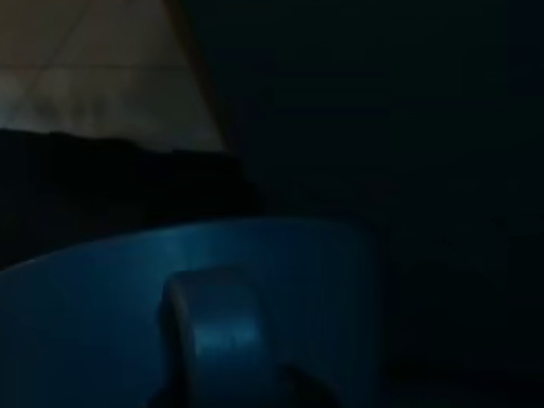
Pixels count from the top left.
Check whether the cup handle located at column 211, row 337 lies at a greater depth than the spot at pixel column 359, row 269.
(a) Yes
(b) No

b

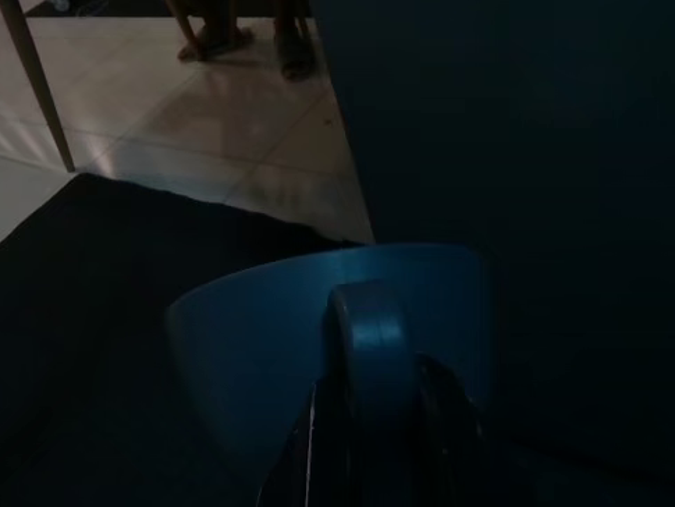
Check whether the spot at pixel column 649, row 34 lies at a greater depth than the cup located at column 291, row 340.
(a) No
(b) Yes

b

